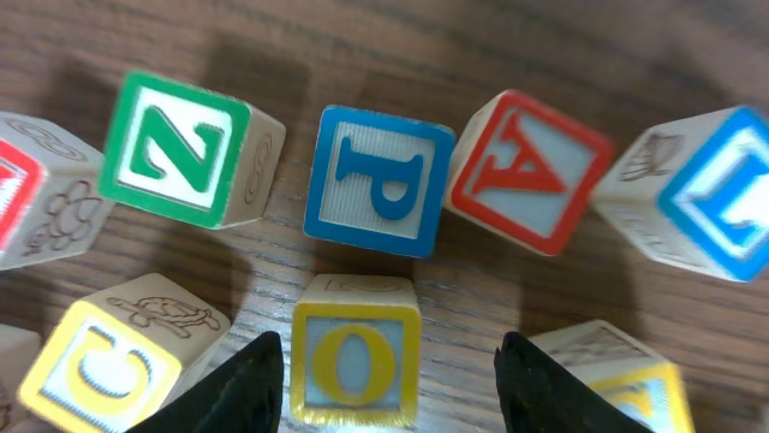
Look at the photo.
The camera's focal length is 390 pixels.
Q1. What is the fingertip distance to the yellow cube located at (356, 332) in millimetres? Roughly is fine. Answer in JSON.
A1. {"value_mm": 10}

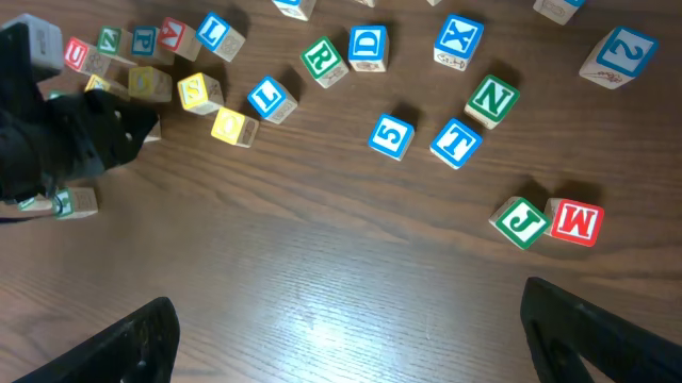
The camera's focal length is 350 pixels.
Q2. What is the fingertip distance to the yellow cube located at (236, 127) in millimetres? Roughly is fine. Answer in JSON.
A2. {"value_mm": 273}

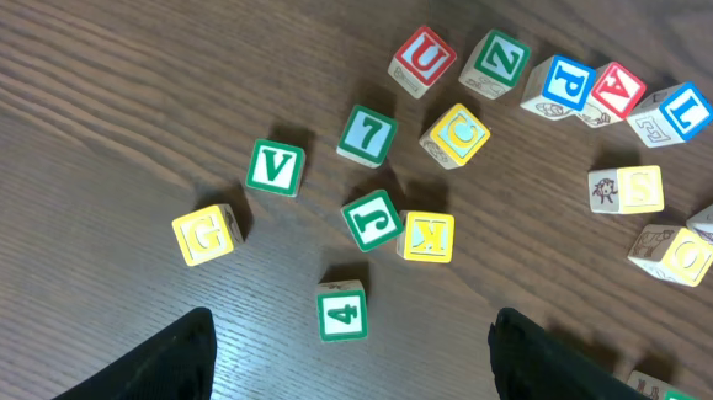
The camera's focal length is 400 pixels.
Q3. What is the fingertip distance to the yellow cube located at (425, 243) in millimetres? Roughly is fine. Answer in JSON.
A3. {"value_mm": 161}

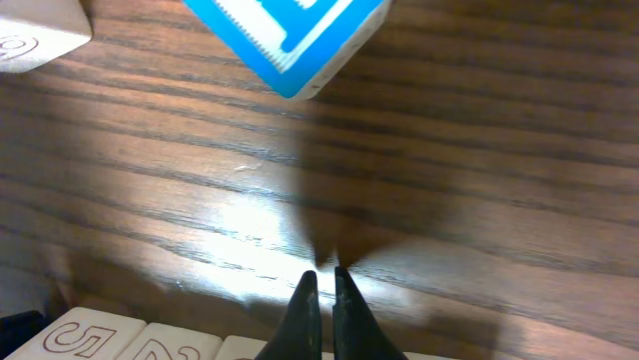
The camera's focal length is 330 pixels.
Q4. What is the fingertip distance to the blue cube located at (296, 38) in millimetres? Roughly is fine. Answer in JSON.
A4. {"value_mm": 70}

